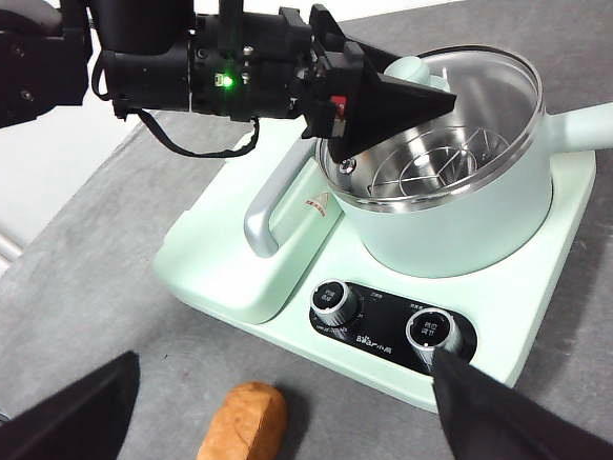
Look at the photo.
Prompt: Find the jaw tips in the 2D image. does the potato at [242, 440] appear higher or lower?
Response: lower

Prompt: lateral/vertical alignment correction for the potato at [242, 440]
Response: 3.3 cm left, 19.6 cm down

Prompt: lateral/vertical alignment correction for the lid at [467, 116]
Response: 13.6 cm right, 3.7 cm up

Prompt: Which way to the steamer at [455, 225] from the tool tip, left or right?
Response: right

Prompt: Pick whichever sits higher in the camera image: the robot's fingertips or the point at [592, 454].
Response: the robot's fingertips

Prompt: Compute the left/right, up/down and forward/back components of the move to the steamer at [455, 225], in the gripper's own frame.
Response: 11.2 cm right, 2.6 cm down, 19.5 cm forward

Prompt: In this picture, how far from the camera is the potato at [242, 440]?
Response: 36.5 cm

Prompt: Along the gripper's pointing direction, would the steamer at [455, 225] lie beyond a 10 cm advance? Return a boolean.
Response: true

